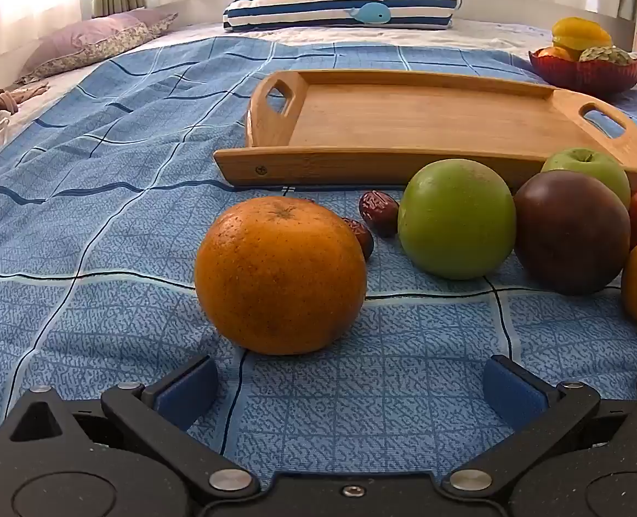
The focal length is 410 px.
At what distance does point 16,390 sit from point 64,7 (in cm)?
162.3

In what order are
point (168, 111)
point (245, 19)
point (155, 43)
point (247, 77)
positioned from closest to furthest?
point (168, 111) → point (247, 77) → point (245, 19) → point (155, 43)

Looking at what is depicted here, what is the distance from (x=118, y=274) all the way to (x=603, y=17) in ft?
6.759

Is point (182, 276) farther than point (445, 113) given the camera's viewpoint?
No

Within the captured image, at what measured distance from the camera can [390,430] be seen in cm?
12.5

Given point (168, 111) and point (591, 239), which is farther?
point (168, 111)

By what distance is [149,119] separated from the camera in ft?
1.307

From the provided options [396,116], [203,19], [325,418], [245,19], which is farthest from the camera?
[203,19]

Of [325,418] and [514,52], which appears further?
[514,52]

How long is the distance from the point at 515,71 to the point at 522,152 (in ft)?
1.319

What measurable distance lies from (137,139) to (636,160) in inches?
18.46

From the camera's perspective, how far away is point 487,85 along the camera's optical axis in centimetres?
43.2

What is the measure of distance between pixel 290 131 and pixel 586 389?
0.969 feet

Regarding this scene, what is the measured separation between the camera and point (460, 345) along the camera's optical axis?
6.03 inches

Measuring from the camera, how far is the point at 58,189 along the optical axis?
11.73 inches

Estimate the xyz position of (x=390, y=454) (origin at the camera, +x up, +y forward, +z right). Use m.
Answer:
(-0.062, 0.118, 0.022)

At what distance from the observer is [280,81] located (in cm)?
38.6

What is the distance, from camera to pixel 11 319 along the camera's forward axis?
170 mm

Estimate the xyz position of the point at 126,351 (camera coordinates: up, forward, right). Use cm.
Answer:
(-3.8, 15.2, -7.9)

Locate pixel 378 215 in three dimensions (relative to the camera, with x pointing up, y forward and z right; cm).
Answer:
(2.3, 21.2, 3.1)

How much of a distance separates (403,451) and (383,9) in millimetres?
1183

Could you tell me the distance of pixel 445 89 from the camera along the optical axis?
1.423 ft

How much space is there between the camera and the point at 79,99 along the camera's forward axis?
49.9 centimetres
